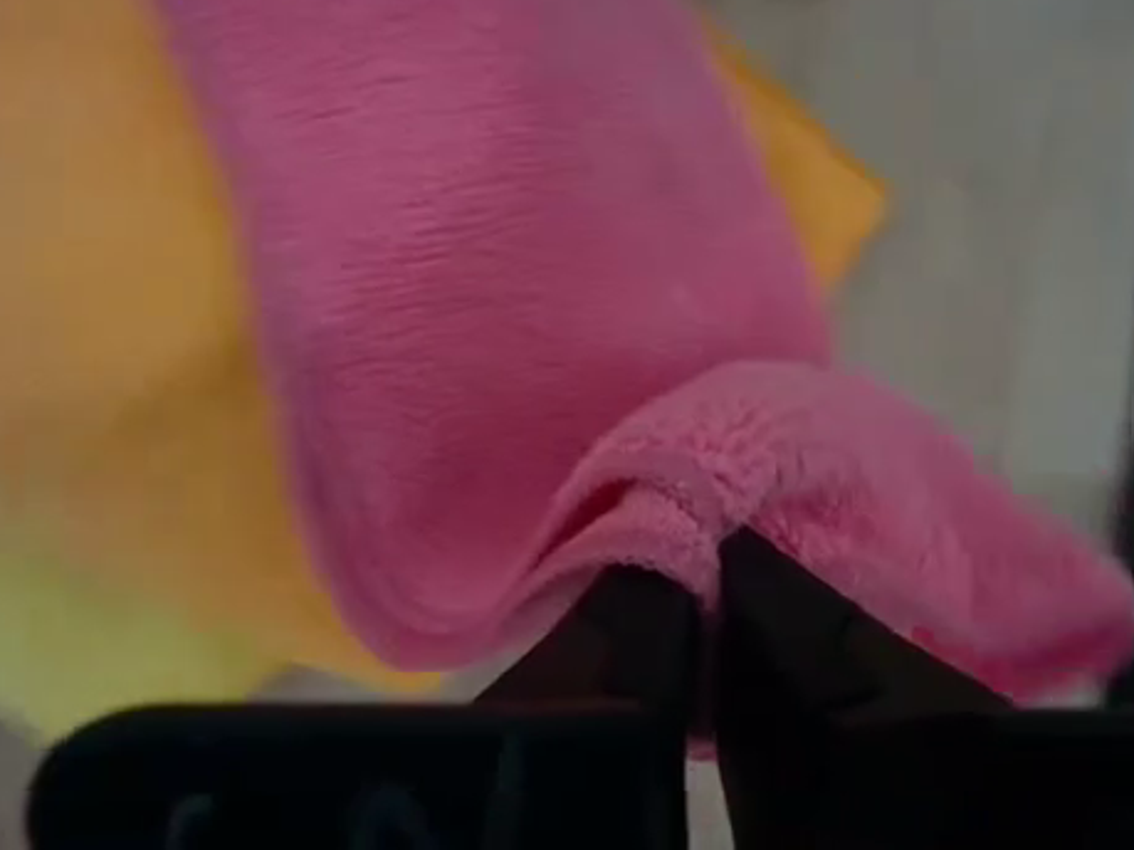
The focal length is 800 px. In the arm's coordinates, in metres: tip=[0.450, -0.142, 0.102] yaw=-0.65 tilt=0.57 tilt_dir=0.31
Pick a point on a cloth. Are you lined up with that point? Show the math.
Cloth: at (43, 379)
Where the gripper would land: (578, 535)
Gap right in the image ≈ -0.097 m
Gap up in the image ≈ 0.028 m
Image right, in the arm's axes = (cos(yaw), sin(yaw)) = (cos(-0.65), sin(-0.65)) = (0.796, -0.605)
Image up, in the arm's axes = (-sin(yaw), cos(yaw)) = (0.605, 0.796)
Move = gap right · image right + gap up · image up = -0.097 · (0.796, -0.605) + 0.028 · (0.605, 0.796) = (-0.060, 0.081) m
Target = tip + move = (0.450, -0.142) + (-0.060, 0.081) = (0.390, -0.061) m
Distance to move = √((-0.060)² + 0.081²) = 0.101 m
Lined up (within 0.02 m)? 0.101 ≥ 0.02, so no
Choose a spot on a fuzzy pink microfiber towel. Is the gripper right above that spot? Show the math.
Fuzzy pink microfiber towel: at (564, 401)
Where the gripper would land: (578, 535)
Gap right in the image ≈ -0.004 m
Gap up in the image ≈ 0.027 m
Image right, in the arm's axes = (cos(yaw), sin(yaw)) = (cos(-0.65), sin(-0.65)) = (0.796, -0.605)
Image up, in the arm's axes = (-sin(yaw), cos(yaw)) = (0.605, 0.796)
Move = gap right · image right + gap up · image up = -0.004 · (0.796, -0.605) + 0.027 · (0.605, 0.796) = (0.013, 0.024) m
Target = tip + move = (0.450, -0.142) + (0.013, 0.024) = (0.463, -0.118) m
Distance to move = √(0.013² + 0.024²) = 0.027 m
Lined up (within 0.02 m)? 0.027 ≥ 0.02, so no
